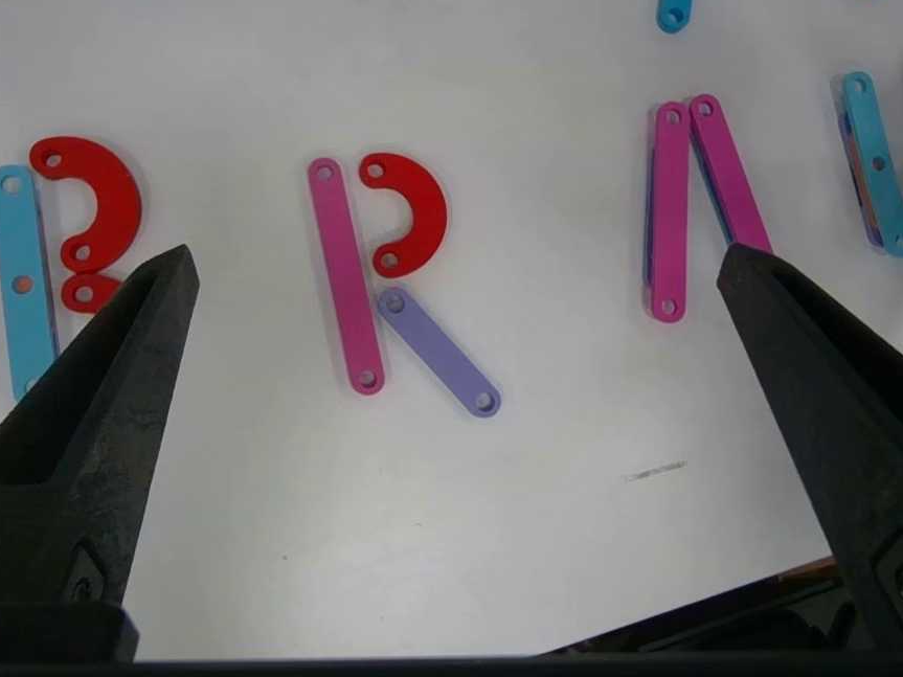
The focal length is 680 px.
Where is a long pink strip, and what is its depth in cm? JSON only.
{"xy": [668, 204], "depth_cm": 38.7}
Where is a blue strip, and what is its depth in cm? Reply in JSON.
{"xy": [22, 262], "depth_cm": 33.0}
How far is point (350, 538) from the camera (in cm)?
34.7
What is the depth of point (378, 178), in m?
0.37
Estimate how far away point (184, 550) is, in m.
0.33
